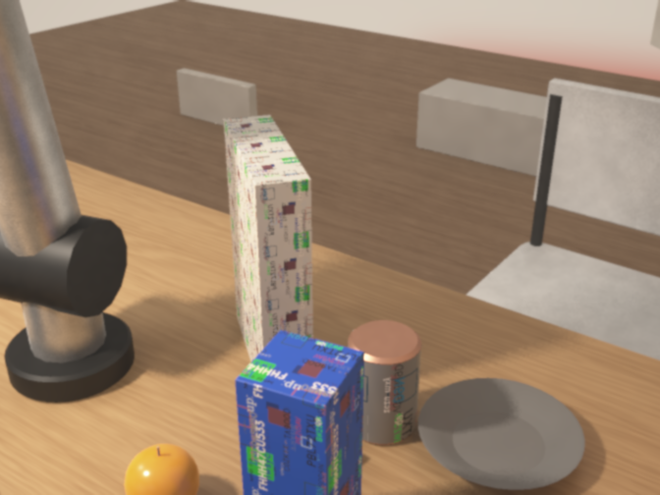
> Could you check if the plate @ (501, 433) is closer to the camera than 400 millimeters? Write 1 for yes and 0 for no.
0
> Could you check if the can @ (388, 379) is closer to the camera than 500 millimeters? Write 1 for yes and 0 for no.
0
> Could you check if the spot at pixel (396, 226) is closer to the camera than 1000 millimeters? Write 1 for yes and 0 for no.
0
> Could you check if the box @ (268, 232) is closer to the camera than 1000 millimeters? Write 1 for yes and 0 for no.
1
